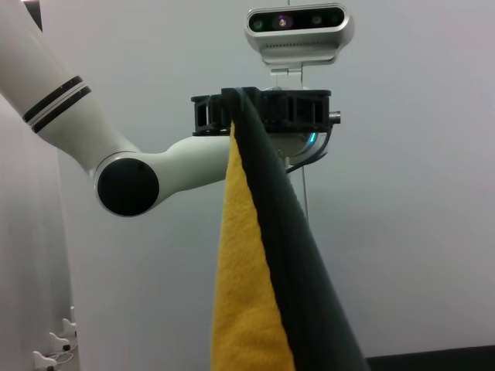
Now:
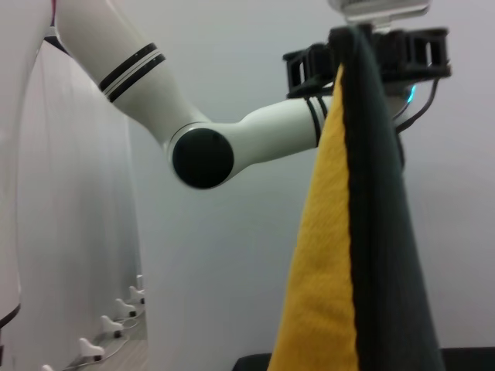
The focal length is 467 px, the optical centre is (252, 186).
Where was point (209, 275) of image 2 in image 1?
[142, 303]
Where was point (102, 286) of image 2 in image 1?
[33, 321]
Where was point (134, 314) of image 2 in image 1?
[68, 347]
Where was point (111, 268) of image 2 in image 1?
[43, 301]
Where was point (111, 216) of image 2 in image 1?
[42, 246]
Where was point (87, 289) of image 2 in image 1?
[16, 325]
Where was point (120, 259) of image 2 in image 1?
[52, 291]
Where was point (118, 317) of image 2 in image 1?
[51, 351]
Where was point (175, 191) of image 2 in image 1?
[106, 220]
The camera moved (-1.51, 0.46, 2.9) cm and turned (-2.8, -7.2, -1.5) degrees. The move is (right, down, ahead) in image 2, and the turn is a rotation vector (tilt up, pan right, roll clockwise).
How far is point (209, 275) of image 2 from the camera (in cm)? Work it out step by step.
Match in image 1: (142, 303)
Lens distortion: small
Corrected for the turn = (142, 303) rotated by (2.8, 7.2, 1.5) degrees = (201, 275)
Parallax in x = 201 − 209 = -8 px, too small to triangulate
Depth ≈ 76.1 cm
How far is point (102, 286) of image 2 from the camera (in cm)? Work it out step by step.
Match in image 1: (33, 321)
Lens distortion: small
Corrected for the turn = (33, 321) rotated by (2.8, 7.2, 1.5) degrees = (100, 286)
Parallax in x = 100 − 102 = -2 px, too small to triangulate
Depth ≈ 302.1 cm
